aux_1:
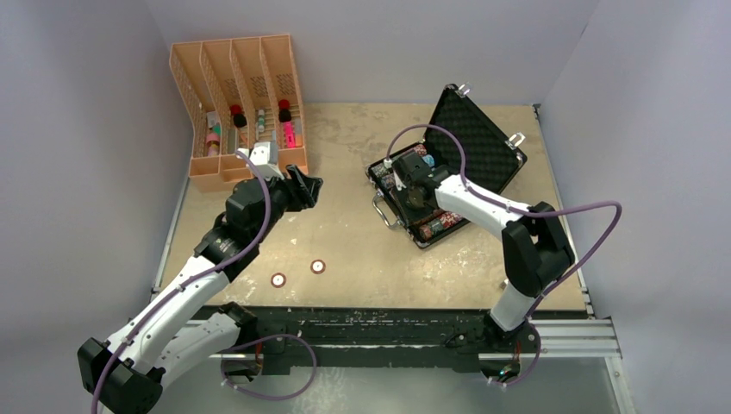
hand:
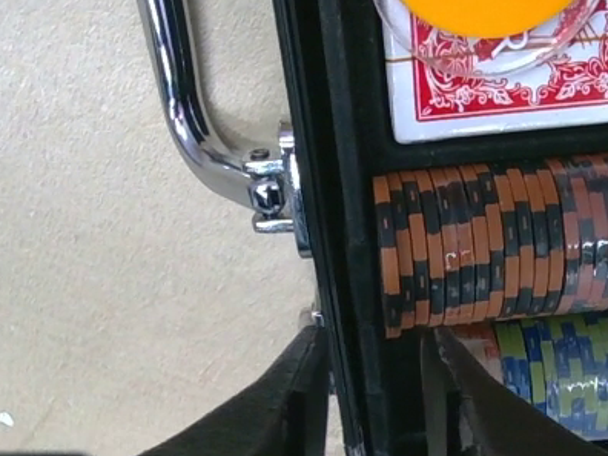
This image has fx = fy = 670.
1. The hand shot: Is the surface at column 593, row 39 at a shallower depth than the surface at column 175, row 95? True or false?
true
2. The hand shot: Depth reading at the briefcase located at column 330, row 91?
13.6 cm
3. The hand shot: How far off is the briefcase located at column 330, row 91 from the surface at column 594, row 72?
6.1 cm
